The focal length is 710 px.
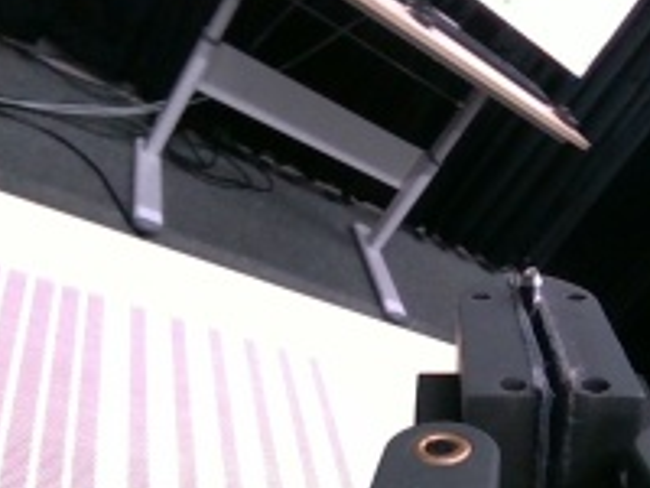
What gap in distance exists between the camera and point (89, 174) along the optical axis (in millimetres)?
1909

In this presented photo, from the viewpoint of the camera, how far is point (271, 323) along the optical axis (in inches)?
18.92

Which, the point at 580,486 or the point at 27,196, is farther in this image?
the point at 27,196

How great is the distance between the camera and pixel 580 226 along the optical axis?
1653 mm

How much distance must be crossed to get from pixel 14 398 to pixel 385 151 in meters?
1.956

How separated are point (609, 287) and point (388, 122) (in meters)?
0.969

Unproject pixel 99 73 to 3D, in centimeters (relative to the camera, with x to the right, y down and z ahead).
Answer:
(-66.5, -51.2, 232.9)

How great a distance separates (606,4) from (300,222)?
115.3 centimetres

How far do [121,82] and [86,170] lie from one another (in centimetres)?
53.3

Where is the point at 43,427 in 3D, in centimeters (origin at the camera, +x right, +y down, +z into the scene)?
(-11.8, 7.9, 32.4)

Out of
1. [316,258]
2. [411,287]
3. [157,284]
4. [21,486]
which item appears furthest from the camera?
[411,287]

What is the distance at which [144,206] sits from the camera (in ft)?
6.064

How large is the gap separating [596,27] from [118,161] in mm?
1431

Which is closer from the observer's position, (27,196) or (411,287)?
(27,196)

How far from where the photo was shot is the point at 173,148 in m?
2.277

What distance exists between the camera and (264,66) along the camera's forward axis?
2039mm

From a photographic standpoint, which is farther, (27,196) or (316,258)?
(316,258)

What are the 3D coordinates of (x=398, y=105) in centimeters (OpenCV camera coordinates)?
(24.5, -45.0, 233.5)

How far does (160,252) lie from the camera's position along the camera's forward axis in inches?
18.96

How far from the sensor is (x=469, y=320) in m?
0.096

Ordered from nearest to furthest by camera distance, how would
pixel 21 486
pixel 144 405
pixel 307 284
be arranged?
pixel 21 486 < pixel 144 405 < pixel 307 284

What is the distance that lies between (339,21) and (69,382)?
6.477ft

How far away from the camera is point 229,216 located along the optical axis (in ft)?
6.914
